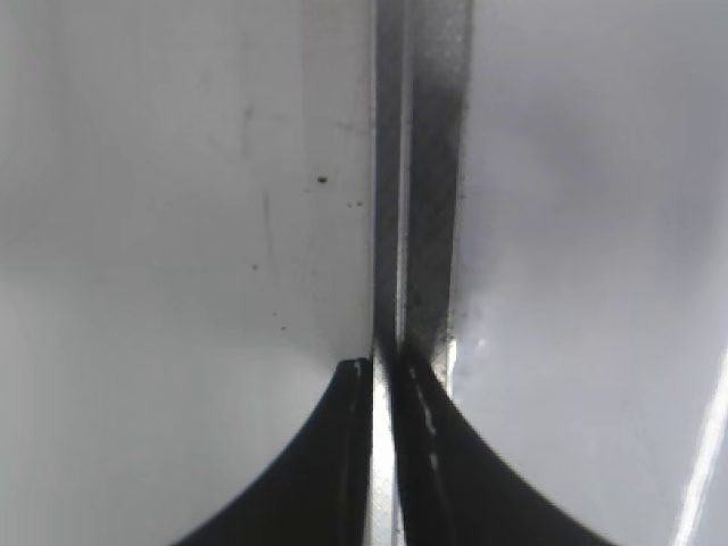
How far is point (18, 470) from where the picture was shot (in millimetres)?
142

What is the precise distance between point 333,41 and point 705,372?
10.6 cm

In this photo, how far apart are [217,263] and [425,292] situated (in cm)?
4.4

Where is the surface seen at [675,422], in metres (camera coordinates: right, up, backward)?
(0.071, -0.038, -0.129)

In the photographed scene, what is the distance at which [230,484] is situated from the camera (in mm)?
141

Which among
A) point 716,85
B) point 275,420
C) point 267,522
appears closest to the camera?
point 267,522

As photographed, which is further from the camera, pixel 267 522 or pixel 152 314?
pixel 152 314

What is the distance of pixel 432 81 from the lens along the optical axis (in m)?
0.102

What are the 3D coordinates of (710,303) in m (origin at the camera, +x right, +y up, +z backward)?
(0.072, -0.010, -0.118)

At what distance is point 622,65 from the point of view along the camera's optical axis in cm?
10.0

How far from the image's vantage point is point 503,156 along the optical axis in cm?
10.6

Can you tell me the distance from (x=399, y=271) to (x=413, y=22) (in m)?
0.048

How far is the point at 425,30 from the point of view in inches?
3.88

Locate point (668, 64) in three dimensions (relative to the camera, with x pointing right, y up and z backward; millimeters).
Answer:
(54, 34, -100)

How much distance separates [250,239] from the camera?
0.379 feet

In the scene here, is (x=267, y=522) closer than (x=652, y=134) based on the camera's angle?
Yes

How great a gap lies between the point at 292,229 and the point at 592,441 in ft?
0.279

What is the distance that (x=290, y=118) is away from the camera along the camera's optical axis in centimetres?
10.6

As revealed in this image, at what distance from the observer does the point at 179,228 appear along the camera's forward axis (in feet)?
0.378

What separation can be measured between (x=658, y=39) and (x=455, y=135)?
0.038 meters

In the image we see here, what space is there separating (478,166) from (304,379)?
2.42 inches

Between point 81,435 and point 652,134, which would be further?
point 81,435

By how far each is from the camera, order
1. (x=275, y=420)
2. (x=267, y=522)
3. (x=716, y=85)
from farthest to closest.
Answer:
(x=275, y=420) > (x=716, y=85) > (x=267, y=522)
